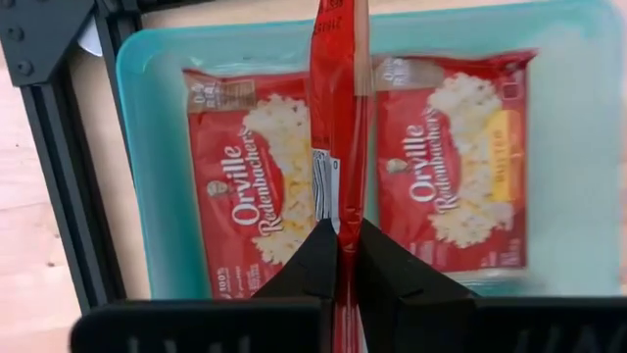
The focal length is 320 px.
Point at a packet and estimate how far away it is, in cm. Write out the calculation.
Location: (452, 101)
Edge pixels: (377, 171), (525, 166)
Span in pixels = √((525 - 377)² + (171 - 166)²) = 148 px
True span ≈ 10.4 cm
Distance = focal length · true span / span in pixels = 320 · 10.4 / 148 = 22.5 cm
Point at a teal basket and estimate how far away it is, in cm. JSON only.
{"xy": [566, 27], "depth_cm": 21.9}
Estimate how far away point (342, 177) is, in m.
0.089
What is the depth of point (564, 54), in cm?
22.1
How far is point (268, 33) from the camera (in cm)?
21.3
